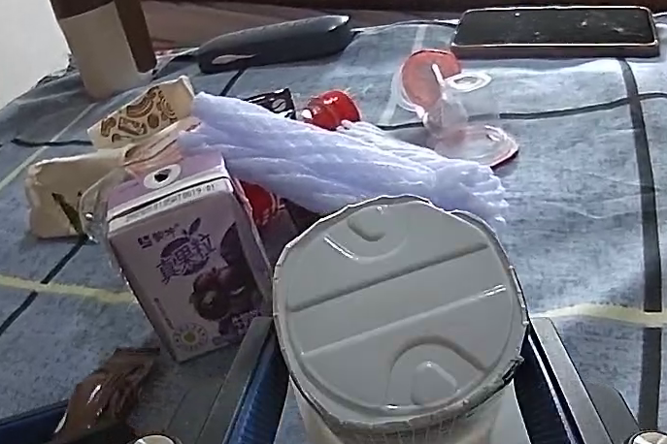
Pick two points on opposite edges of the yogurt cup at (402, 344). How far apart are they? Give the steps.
Actual size ~ 4.8 cm
Opposite edges: (289, 378), (528, 307)
Size in the image = sqrt((528 - 289)**2 + (378 - 307)**2) = 249 px
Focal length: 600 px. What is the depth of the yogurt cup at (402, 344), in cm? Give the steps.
Depth = focal length * actual size / size in the image = 600 * 4.8 / 249 = 11.6 cm
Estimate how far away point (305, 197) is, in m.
0.24
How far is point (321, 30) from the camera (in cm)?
49.0
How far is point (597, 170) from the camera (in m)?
0.29
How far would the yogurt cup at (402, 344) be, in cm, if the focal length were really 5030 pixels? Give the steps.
Depth = focal length * actual size / size in the image = 5030 * 4.8 / 249 = 97.0 cm
